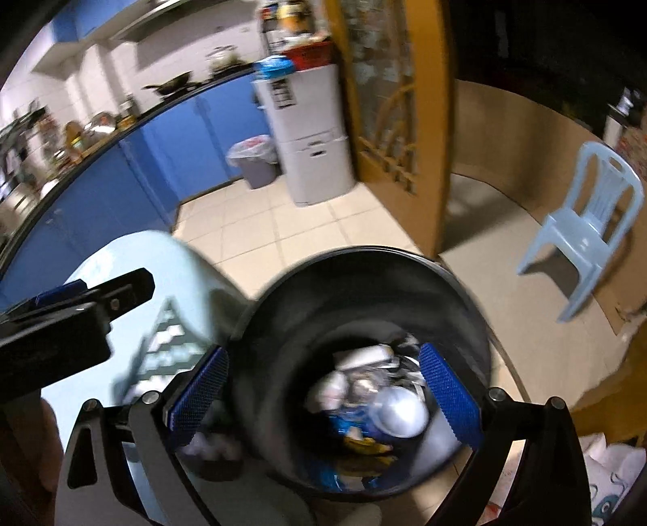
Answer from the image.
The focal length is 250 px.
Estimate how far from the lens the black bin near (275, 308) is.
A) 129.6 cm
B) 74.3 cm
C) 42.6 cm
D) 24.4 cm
D
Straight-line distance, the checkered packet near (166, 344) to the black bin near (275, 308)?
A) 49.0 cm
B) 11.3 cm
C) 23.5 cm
B
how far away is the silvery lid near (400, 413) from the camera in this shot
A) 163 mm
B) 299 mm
B
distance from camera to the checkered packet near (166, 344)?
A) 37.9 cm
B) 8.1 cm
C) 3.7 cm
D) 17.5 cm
D
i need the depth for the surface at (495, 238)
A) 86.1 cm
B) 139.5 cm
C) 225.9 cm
A
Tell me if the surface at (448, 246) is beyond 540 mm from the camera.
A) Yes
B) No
A
